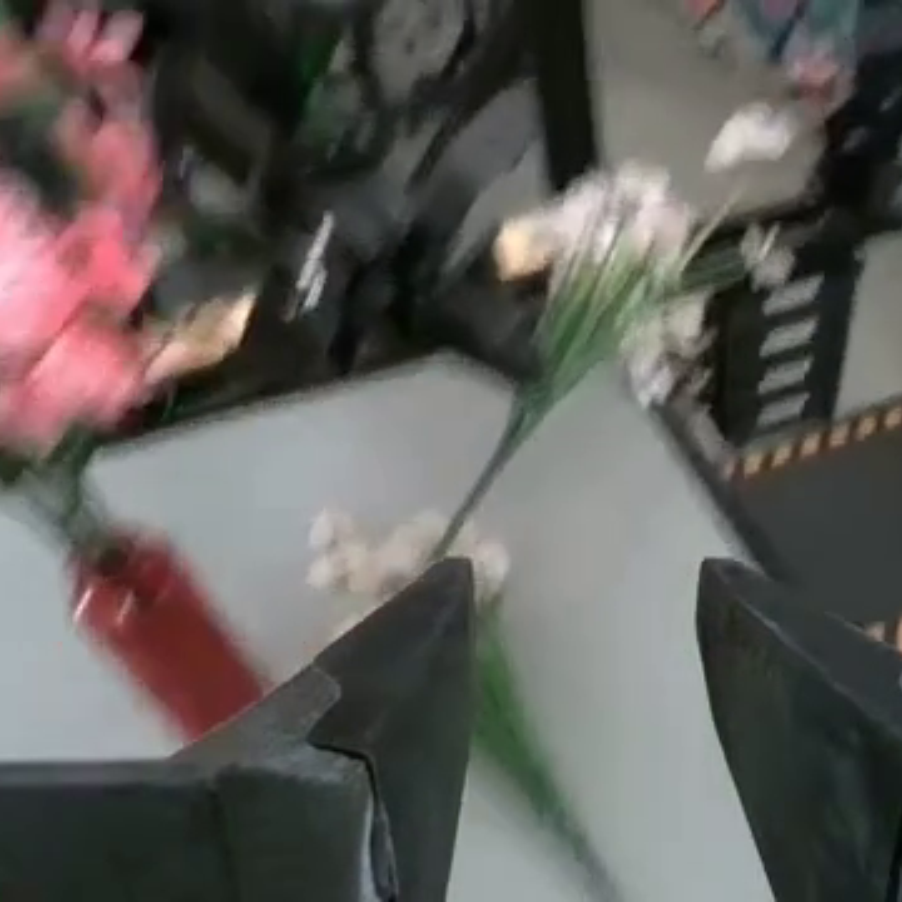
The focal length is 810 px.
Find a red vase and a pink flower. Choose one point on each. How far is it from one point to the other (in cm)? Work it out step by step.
Red vase: at (144, 612), depth ≈ 35.2 cm
Pink flower: at (83, 387), depth ≈ 17.4 cm
Difference in the image plane ≈ 10.7 cm
Depth difference = 35.2 - 17.4 = 17.8 cm
Distance = sqrt(difference in the image plane^2 + depth difference^2) = sqrt(10.7^2 + 17.8^2) = 20.8 cm
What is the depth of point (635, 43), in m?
3.62
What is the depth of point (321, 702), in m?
0.07
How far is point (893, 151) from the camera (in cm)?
61.2
